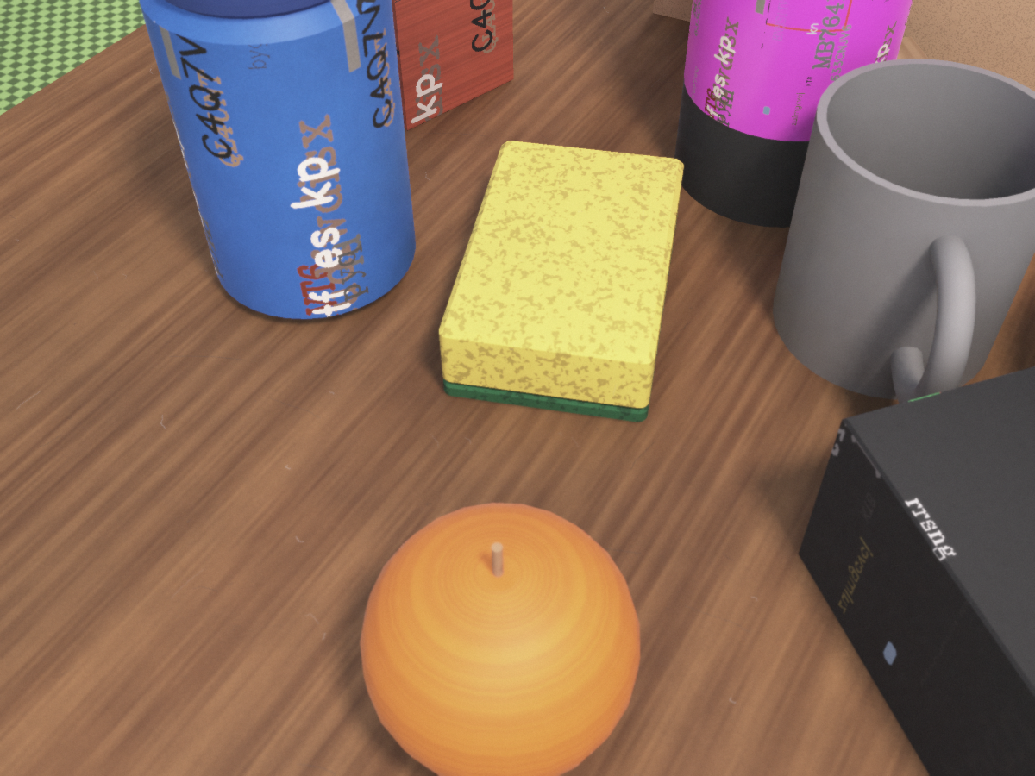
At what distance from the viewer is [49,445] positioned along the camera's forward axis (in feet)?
1.172

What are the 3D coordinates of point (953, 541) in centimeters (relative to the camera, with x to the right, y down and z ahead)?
(10.1, 3.5, 25.4)

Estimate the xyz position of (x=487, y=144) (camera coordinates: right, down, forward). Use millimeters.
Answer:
(-13, -103, 465)

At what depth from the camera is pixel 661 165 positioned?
0.403m

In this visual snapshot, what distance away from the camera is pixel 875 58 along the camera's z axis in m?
0.379

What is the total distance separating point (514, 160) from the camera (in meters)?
0.406

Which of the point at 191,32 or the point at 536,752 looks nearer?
the point at 536,752

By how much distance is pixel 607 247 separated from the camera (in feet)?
1.225

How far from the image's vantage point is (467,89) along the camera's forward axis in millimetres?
480

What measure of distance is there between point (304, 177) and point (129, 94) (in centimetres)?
19.5

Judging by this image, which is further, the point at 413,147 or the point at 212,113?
the point at 413,147

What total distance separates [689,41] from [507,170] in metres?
0.084

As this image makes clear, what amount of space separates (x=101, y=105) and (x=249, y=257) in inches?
6.70

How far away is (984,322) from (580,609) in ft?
0.590

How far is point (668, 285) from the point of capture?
1.330 ft

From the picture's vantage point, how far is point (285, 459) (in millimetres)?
352

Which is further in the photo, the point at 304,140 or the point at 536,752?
the point at 304,140

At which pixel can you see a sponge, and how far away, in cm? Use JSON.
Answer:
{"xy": [564, 282], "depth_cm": 36.2}
